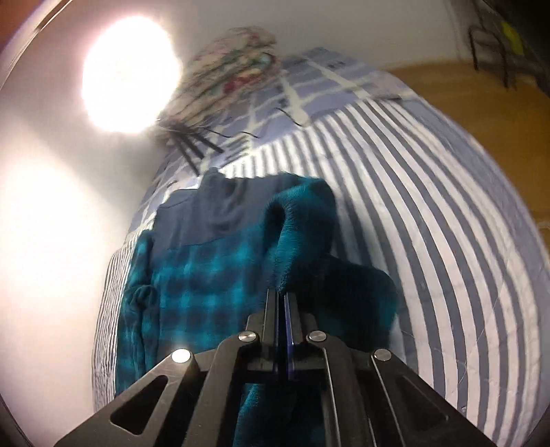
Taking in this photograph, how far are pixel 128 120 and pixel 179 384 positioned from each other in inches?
25.92

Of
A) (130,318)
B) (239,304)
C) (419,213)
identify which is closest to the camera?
(419,213)

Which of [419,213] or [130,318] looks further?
[130,318]

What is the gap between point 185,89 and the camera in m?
0.76

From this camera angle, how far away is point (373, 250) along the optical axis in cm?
19.4

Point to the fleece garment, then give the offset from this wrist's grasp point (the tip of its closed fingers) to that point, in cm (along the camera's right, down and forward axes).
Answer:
(213,275), offset (-8.7, 1.6, 14.5)

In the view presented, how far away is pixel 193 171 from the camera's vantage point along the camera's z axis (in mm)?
547

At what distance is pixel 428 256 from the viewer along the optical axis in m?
0.16

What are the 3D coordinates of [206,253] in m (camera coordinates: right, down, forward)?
(-0.106, 0.026, 0.305)

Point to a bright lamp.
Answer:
(127, 72)

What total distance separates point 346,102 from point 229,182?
28.5 centimetres

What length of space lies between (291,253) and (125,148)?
3.554ft

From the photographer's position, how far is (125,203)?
73.9cm

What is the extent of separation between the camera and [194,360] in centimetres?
6.1

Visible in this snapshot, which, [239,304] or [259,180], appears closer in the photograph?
[239,304]

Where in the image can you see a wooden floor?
(463,86)

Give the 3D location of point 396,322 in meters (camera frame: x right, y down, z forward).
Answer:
(0.101, 0.073, 0.150)

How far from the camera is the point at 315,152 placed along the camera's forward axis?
31.3 cm

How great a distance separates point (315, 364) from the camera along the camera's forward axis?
6.4cm

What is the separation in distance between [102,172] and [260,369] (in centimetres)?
99.9
